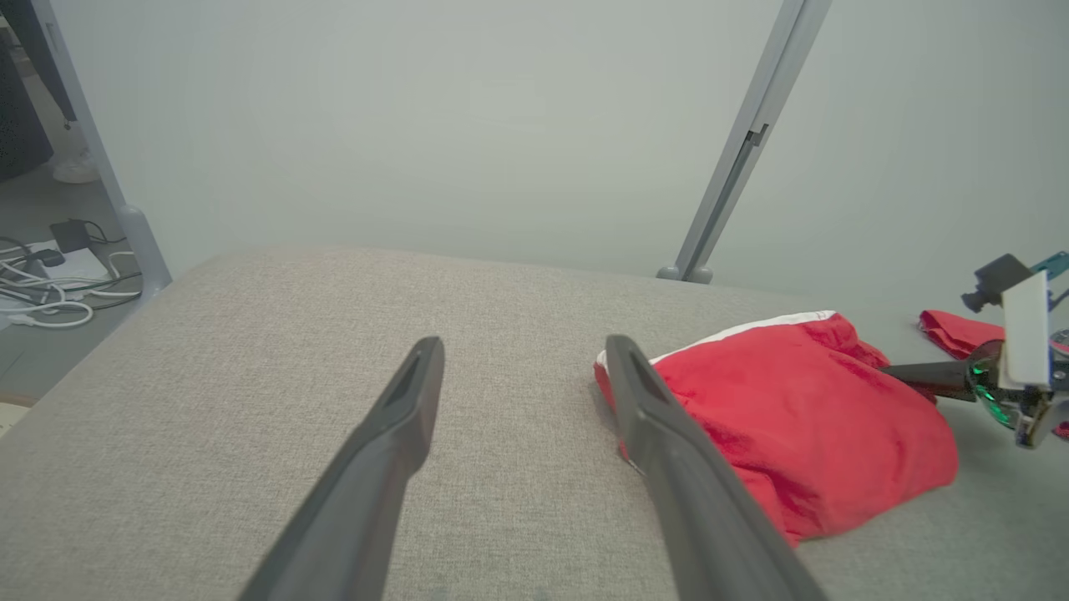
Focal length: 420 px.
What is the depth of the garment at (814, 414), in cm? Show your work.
Real size: about 15.6 cm
Edge pixels: (745, 325), (887, 508)
Size in pixels = sqrt((887 - 745)^2 + (508 - 325)^2) = 232 px
Depth = focal length * real size / size in pixels = 420 * 15.6 / 232 = 28.2 cm
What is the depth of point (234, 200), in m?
0.662
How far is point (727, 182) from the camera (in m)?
0.718
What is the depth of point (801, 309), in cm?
47.4
